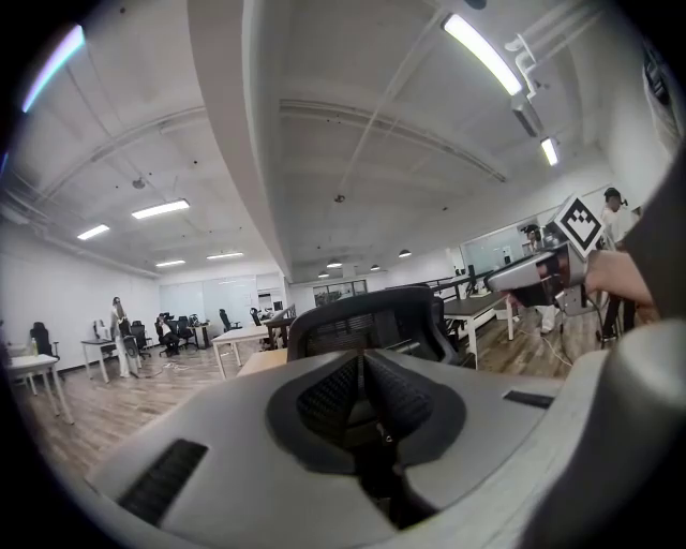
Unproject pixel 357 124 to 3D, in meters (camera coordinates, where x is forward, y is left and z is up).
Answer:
(1.770, -0.108, 2.010)

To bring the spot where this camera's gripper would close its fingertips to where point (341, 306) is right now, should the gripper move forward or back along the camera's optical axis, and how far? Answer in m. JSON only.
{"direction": "forward", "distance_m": 0.125}

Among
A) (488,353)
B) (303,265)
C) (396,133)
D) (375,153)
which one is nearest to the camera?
(488,353)

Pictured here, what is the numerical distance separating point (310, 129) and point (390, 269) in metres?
5.555

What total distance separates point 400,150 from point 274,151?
2.188 meters

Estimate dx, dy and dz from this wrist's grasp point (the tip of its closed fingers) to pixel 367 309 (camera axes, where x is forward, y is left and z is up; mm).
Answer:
(128, -18, -4)

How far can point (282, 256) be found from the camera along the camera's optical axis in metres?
3.436

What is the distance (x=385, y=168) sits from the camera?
3.001 m

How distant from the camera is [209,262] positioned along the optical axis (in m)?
4.557

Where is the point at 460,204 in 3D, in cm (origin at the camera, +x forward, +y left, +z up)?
(473.9, -383.7, 232.7)

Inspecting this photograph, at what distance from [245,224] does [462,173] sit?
241.53 inches

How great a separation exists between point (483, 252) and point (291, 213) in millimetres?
6442

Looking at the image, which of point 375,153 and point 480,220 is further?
point 480,220

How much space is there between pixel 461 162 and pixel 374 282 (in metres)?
5.142

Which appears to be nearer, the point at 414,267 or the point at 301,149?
the point at 301,149

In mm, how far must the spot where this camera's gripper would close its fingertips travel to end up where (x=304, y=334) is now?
156

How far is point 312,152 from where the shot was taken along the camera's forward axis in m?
2.343

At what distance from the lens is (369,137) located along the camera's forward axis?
2194 mm

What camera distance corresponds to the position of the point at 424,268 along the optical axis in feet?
18.985

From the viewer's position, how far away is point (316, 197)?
3.669m

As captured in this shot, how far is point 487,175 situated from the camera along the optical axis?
3063mm

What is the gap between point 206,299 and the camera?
4307 millimetres

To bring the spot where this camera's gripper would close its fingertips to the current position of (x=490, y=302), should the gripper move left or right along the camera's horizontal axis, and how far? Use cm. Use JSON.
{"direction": "right", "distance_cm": 165.4}

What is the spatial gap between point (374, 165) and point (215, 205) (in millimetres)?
3698

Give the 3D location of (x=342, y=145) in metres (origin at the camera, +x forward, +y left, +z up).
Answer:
(2.296, 0.118, 2.101)

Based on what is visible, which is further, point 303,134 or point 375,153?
point 375,153

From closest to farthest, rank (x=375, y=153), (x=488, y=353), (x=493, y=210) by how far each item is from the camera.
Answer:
(x=488, y=353) < (x=375, y=153) < (x=493, y=210)
